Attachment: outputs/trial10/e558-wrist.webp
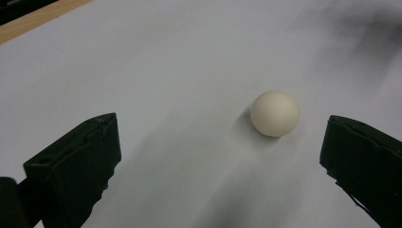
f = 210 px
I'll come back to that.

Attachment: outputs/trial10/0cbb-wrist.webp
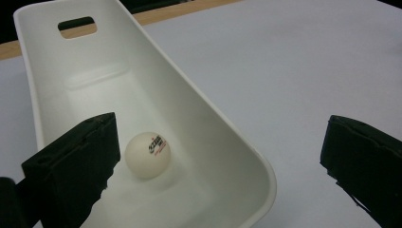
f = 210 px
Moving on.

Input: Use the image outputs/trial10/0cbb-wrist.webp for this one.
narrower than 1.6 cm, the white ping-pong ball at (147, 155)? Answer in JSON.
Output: {"estimate": false}
